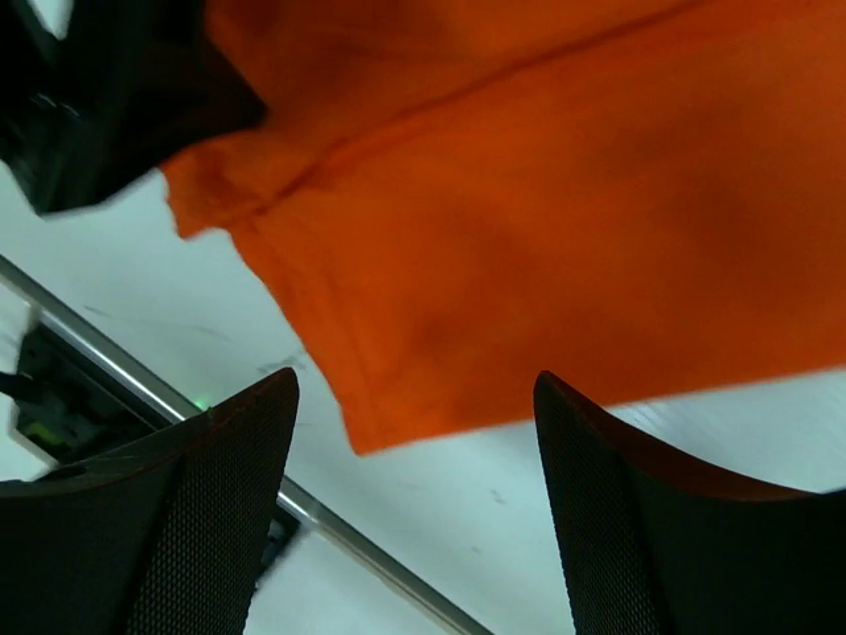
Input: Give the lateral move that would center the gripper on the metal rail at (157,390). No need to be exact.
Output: Best guess: 6 inches left.
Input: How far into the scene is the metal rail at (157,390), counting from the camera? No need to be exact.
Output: The camera is 12 inches from the metal rail at (157,390).
